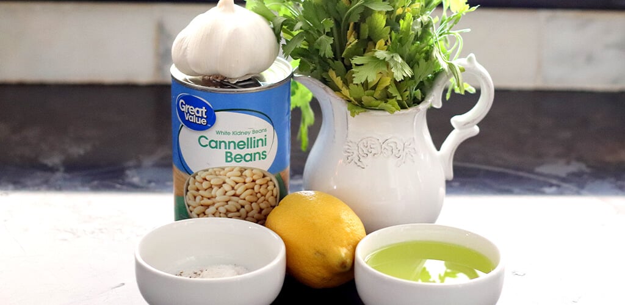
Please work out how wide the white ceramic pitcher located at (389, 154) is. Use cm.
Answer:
Around 12.9 cm
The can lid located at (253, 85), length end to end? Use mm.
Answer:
Around 75 mm
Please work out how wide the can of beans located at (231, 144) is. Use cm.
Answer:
Around 7.5 cm
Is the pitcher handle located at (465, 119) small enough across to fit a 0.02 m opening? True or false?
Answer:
False
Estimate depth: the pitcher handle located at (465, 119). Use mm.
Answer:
Around 815 mm
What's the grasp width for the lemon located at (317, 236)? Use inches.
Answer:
Around 2.4 in
